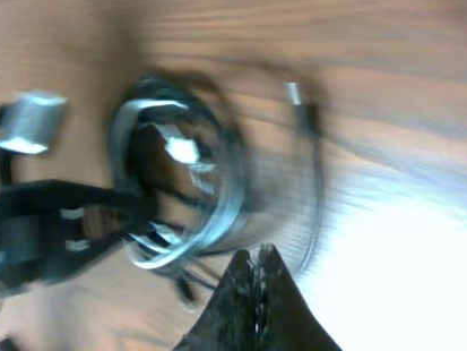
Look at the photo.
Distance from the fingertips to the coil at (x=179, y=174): 19.2 cm.
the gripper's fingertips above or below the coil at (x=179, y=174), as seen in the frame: Below.
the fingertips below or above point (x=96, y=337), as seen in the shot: Above.
